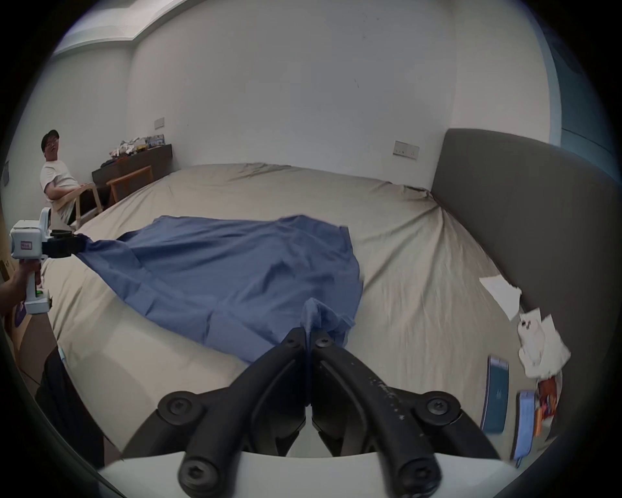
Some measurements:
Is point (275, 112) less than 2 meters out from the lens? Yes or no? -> Yes
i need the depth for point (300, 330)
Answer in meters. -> 0.100 meters
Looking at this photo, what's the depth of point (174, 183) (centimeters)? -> 89.4 centimeters
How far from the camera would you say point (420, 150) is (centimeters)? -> 98.8 centimeters
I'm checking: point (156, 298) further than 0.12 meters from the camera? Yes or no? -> Yes
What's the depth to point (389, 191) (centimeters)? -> 97.0 centimeters
